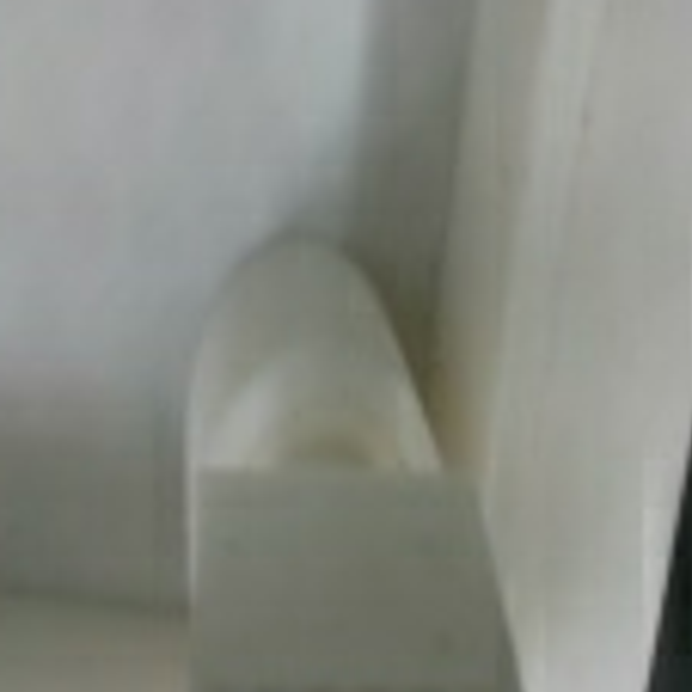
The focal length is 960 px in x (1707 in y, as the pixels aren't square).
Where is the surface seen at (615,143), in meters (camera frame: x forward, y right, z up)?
(0.117, 0.032, 0.014)

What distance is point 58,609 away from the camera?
5.58 inches

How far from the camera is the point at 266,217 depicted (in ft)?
0.45

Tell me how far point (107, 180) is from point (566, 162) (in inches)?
2.43

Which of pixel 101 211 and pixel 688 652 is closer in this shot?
pixel 101 211

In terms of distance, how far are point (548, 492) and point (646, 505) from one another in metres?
0.01

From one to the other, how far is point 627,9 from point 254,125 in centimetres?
5.1

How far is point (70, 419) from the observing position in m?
0.14

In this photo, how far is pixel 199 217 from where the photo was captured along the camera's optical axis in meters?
0.14

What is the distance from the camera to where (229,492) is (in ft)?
0.27

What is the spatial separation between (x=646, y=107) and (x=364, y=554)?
0.06 meters

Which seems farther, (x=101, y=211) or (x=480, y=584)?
(x=101, y=211)

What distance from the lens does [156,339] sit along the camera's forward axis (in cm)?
13.9

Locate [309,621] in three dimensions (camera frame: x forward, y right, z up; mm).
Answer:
(76, -3, -12)

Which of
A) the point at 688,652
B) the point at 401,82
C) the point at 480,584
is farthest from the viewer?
the point at 688,652

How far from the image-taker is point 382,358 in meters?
0.12

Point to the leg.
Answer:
(327,535)

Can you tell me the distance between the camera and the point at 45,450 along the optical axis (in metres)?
0.14
